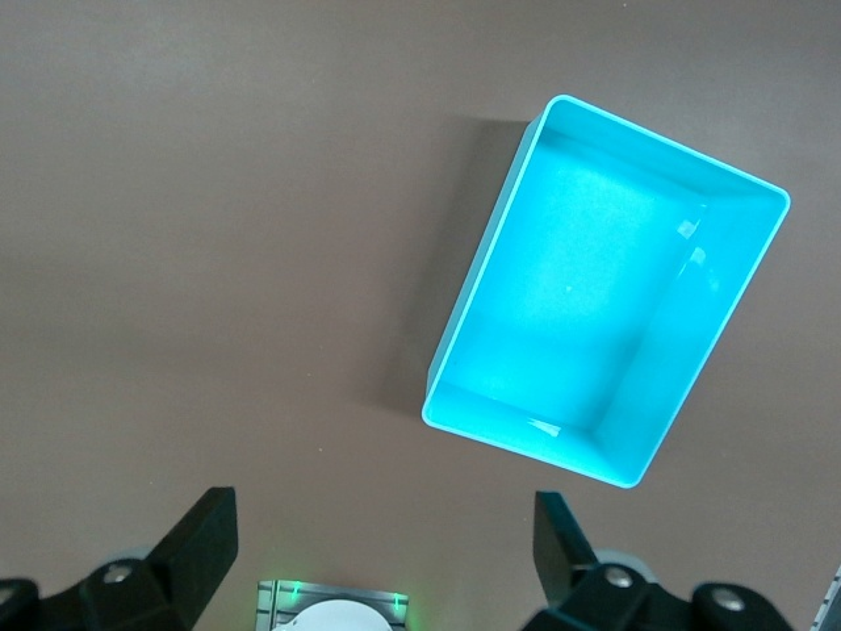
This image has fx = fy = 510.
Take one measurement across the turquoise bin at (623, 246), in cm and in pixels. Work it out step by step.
True size ≈ 31.5 cm
Opposite edges: (532, 456), (670, 139)
Apparent size = √((670 - 532)² + (456 - 139)²) = 346 px
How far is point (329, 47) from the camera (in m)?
0.49
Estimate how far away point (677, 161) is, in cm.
46.1
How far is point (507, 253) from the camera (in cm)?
55.2
